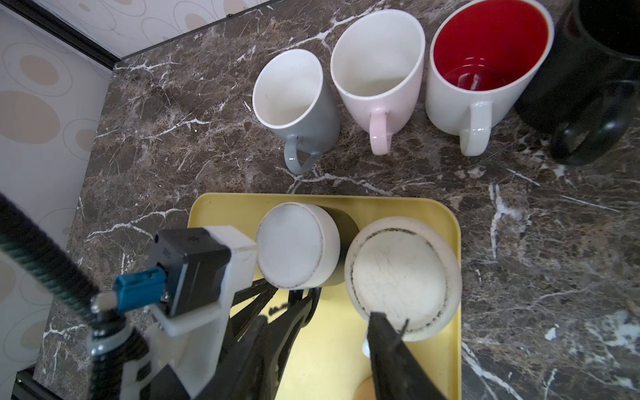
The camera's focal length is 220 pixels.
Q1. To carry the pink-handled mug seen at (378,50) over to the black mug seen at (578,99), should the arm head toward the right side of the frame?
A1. yes

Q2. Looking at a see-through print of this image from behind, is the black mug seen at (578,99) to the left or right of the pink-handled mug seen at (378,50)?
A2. left

